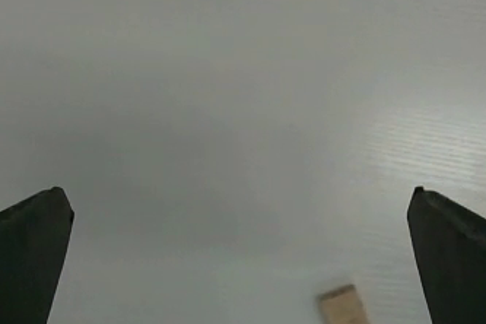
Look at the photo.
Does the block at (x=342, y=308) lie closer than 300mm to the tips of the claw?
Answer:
Yep.
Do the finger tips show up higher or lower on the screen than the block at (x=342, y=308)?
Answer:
Higher.
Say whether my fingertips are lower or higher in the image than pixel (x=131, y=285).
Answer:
Higher.
